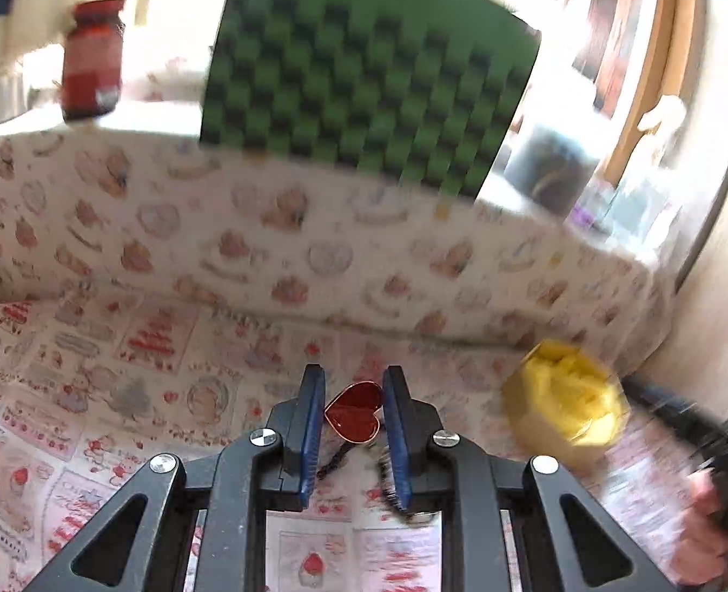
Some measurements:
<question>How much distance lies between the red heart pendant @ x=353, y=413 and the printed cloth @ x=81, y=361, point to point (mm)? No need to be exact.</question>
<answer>~201 millimeters</answer>
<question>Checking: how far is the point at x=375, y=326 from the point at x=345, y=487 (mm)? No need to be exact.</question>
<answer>~151 millimeters</answer>
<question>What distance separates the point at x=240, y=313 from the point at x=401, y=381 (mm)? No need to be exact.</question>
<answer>~194 millimeters</answer>
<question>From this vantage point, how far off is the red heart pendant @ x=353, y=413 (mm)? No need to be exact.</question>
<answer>~132 millimeters</answer>
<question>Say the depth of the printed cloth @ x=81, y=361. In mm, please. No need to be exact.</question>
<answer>~171 millimeters</answer>
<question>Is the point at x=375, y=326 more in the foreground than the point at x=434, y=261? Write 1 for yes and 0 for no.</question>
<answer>0</answer>
